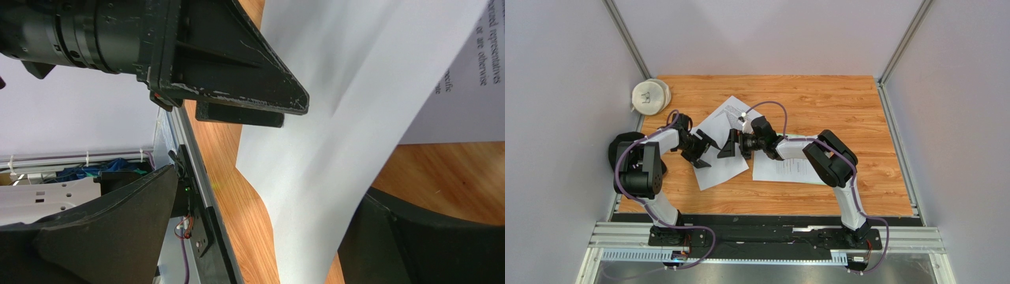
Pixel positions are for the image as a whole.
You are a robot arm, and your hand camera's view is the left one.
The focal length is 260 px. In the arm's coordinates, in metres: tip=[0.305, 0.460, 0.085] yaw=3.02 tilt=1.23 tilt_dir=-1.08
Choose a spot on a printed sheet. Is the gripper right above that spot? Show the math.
Printed sheet: pixel (468, 77)
Where the gripper would land: (328, 164)
Gap right in the image ≈ 0.083 m
Gap up in the image ≈ 0.045 m
Image right, in the arm's axes = (cos(yaw), sin(yaw)) = (cos(3.02), sin(3.02)) = (-0.993, 0.121)
Image up, in the arm's axes = (-sin(yaw), cos(yaw)) = (-0.121, -0.993)
Move = gap right · image right + gap up · image up = 0.083 · (-0.993, 0.121) + 0.045 · (-0.121, -0.993) = (-0.088, -0.035) m
Goal = tip + move = (0.305, 0.460) + (-0.088, -0.035) = (0.217, 0.425) m
Length of the move = √((-0.088)² + (-0.035)²) = 0.095 m
Lined up (within 0.02 m)? 0.095 ≥ 0.02, so no
